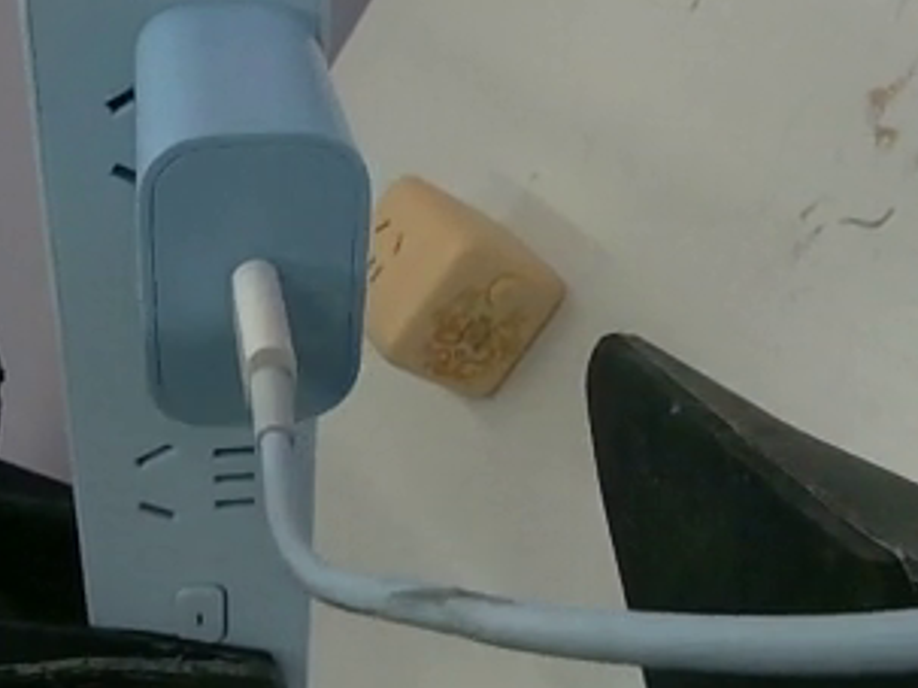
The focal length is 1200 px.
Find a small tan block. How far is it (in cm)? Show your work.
Position in the image: (455, 292)
Opposite edges: (398, 365), (489, 219)
Apparent size = sqrt((489 - 398)**2 + (365 - 219)**2) = 172 px
Actual size ~ 6.2 cm
Depth = focal length * actual size / apparent size = 1200 * 6.2 / 172 = 43.3 cm
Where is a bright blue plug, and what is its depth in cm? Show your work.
Position in the image: (249, 159)
Opposite edges: (137, 215), (367, 210)
Apparent size = sqrt((367 - 137)**2 + (215 - 210)**2) = 230 px
Actual size ~ 2.7 cm
Depth = focal length * actual size / apparent size = 1200 * 2.7 / 230 = 14.1 cm
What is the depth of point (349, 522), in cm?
48.6
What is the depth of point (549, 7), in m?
0.51
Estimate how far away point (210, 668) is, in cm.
23.0
